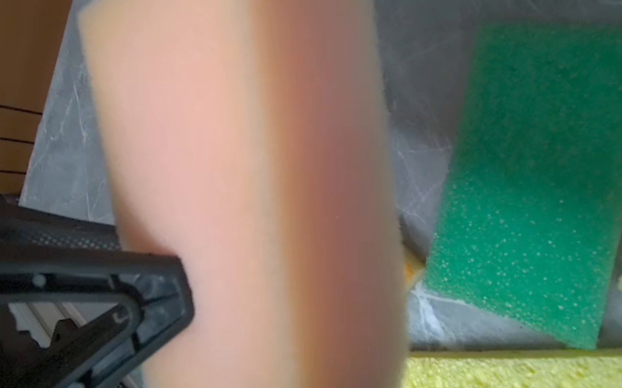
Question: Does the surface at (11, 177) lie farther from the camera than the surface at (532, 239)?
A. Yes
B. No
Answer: A. Yes

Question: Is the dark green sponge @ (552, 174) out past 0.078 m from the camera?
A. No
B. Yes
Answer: B. Yes

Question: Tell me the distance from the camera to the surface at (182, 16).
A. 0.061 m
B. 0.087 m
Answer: B. 0.087 m

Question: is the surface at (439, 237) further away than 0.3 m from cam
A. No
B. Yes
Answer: A. No

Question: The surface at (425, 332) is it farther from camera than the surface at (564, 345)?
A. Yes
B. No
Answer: A. Yes

